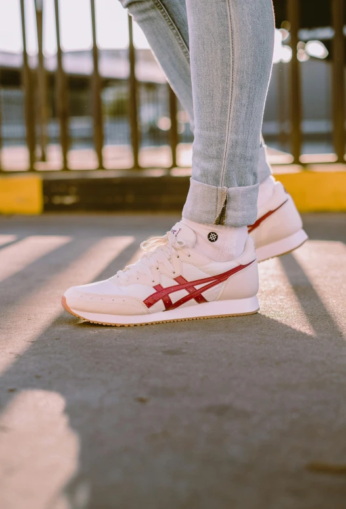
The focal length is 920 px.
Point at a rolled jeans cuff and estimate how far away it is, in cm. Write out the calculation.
Position in the image: (221, 204)
Opposite edges: (185, 203), (257, 206)
Apparent span = √((257 - 185)² + (206 - 203)²) = 72 px
Actual span ≈ 10.0 cm
Depth = focal length × actual span / apparent span = 920 × 10.0 / 72 = 127.8 cm
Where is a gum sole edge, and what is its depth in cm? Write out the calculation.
Position in the image: (151, 323)
Opposite edges: (63, 307), (258, 311)
Apparent span = √((258 - 63)² + (311 - 307)²) = 195 px
Actual span ≈ 27.1 cm
Depth = focal length × actual span / apparent span = 920 × 27.1 / 195 = 127.9 cm
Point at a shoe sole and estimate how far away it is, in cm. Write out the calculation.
Position in the image: (173, 313)
Opposite edges: (71, 313), (258, 307)
Apparent span = √((258 - 71)² + (313 - 307)²) = 187 px
Actual span ≈ 26.5 cm
Depth = focal length × actual span / apparent span = 920 × 26.5 / 187 = 130.4 cm
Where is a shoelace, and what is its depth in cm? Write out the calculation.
Position in the image: (151, 257)
Opposite edges: (115, 281), (177, 239)
Apparent span = √((177 - 115)² + (281 - 239)²) = 75 px
Actual span ≈ 10.7 cm
Depth = focal length × actual span / apparent span = 920 × 10.7 / 75 = 131.3 cm
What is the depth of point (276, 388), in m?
1.033
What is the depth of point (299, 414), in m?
0.973
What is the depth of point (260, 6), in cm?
124.0
